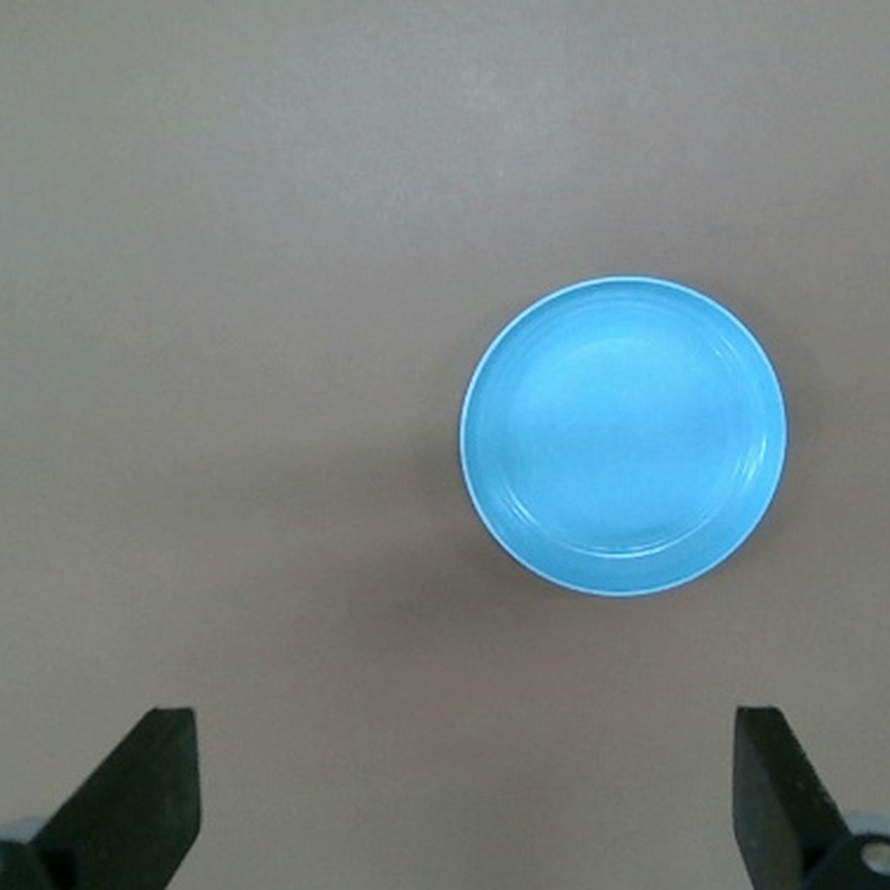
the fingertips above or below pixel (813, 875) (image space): above
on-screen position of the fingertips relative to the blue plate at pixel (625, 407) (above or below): below
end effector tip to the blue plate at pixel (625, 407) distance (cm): 41.0
